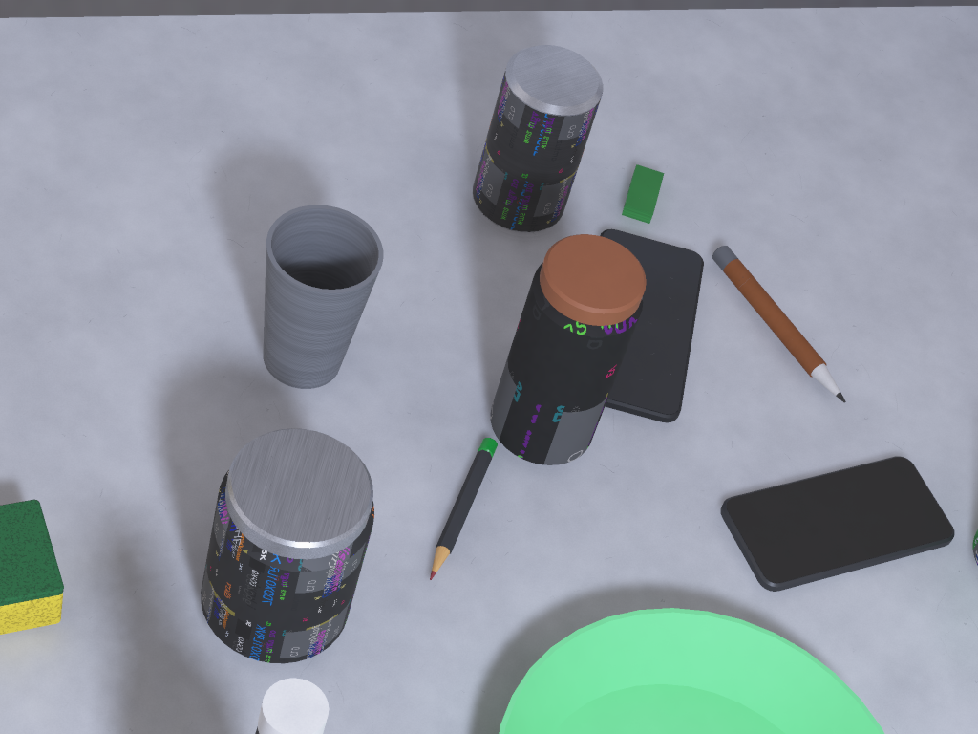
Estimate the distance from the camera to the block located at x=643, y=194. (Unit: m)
1.55 m
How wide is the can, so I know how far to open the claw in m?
0.06 m
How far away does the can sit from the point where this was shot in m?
1.45 m
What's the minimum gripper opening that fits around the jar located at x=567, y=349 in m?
0.07 m
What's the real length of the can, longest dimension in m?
0.13 m
